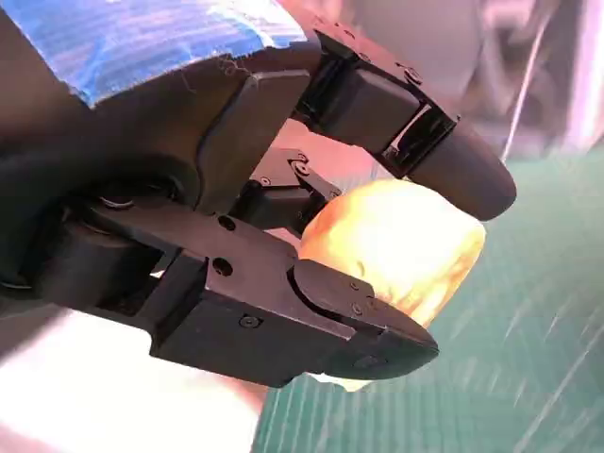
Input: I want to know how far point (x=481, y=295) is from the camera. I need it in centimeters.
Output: ~27.7cm
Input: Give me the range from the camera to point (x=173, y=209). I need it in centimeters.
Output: ~6.6cm
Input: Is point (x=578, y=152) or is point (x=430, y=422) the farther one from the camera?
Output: Point (x=578, y=152)
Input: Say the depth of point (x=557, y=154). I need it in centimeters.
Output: ~37.5cm
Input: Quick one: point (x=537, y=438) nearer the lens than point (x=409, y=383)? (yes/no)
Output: Yes
